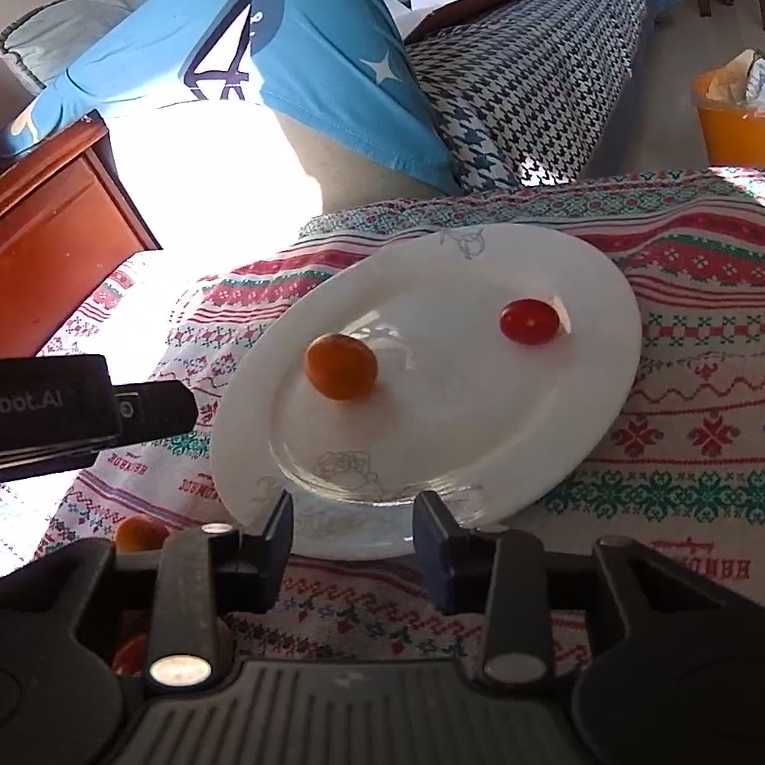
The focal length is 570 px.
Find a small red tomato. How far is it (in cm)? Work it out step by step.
Position in the image: (528, 320)
Endpoints: (530, 298), (530, 346)
Apparent size = 346 - 298 = 48 px
True size ≈ 2.1 cm
Depth = focal length × true size / apparent size = 570 × 2.1 / 48 = 24.9 cm
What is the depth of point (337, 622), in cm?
17.5
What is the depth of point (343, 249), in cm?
37.5
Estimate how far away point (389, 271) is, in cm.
32.3
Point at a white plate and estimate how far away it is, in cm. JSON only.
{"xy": [476, 413], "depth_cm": 22.3}
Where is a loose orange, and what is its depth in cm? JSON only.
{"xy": [141, 532], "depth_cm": 22.6}
